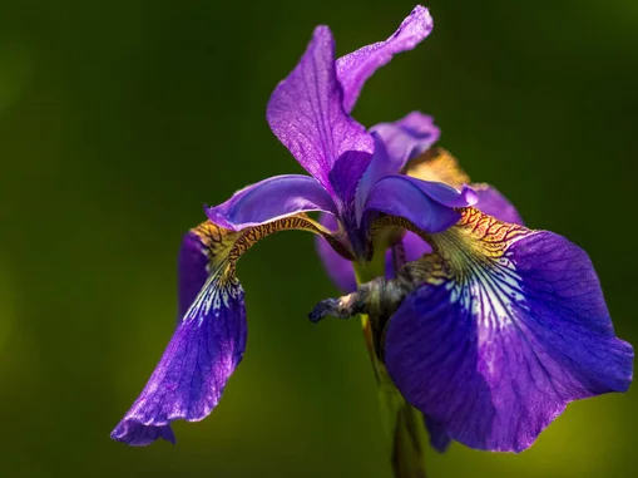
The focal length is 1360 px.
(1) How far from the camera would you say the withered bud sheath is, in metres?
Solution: 0.20
